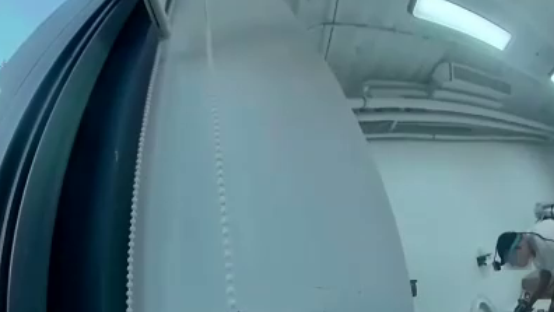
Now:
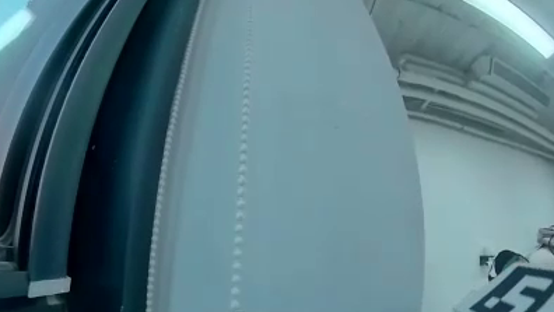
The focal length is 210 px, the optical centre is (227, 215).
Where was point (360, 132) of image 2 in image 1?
[350, 310]
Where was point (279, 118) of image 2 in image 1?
[253, 309]
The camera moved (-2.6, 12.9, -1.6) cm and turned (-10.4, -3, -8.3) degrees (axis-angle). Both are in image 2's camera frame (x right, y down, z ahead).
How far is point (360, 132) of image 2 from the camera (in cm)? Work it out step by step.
In image 1: (350, 310)
Lens distortion: too large to triangulate
Estimated depth ≈ 15.7 cm
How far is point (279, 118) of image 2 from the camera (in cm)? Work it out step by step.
In image 1: (253, 309)
Lens distortion: too large to triangulate
Estimated depth ≈ 17.1 cm
